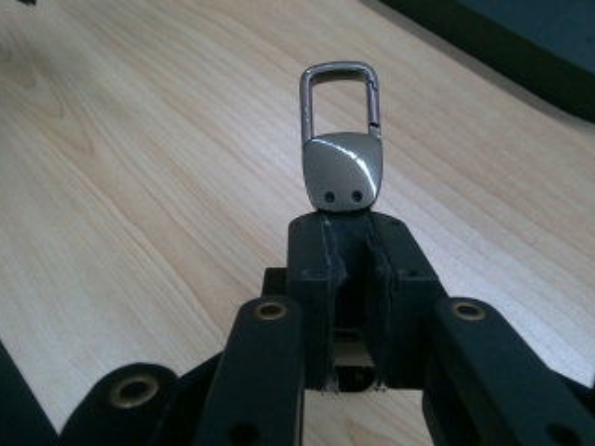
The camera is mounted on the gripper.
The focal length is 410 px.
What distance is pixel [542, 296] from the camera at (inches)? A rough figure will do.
It's about 7in away.

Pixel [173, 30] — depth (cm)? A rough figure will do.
The camera is 28cm from pixel [173, 30].

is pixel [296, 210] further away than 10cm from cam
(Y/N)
Y

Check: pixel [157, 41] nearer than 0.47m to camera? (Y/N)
Y

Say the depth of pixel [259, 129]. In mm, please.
240mm or so.

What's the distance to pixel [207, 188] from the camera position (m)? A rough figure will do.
Roughly 0.23m.

